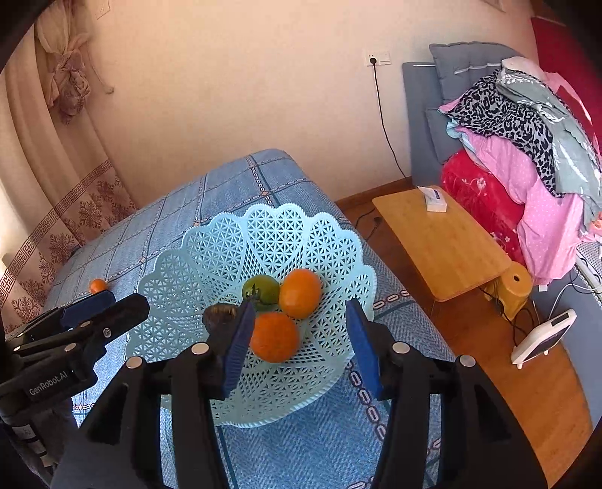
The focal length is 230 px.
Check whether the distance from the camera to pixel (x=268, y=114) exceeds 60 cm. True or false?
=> true
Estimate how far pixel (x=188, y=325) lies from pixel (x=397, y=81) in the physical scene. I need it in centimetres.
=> 149.1
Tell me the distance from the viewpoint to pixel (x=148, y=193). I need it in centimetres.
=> 108.2
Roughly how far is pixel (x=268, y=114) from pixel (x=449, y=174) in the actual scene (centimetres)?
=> 101.1
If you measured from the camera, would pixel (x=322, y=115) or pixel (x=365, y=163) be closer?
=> pixel (x=322, y=115)
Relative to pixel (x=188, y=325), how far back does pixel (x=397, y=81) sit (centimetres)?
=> 80.9
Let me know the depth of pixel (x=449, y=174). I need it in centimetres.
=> 101.8
